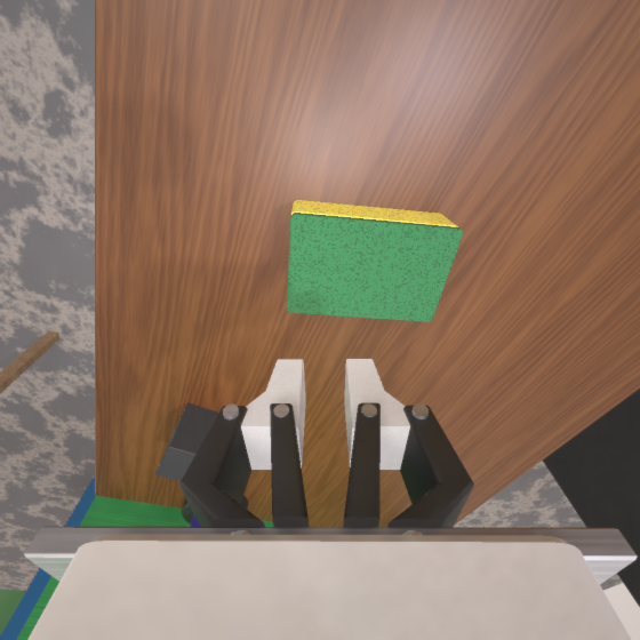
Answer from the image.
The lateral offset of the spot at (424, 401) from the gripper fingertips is 0.112 m to the right.
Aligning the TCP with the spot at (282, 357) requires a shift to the left.
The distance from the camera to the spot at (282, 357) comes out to 0.301 m.
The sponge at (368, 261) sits 0.206 m from the camera.
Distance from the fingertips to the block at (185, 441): 0.241 m.
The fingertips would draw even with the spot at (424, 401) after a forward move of 0.147 m.
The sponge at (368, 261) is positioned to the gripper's right.
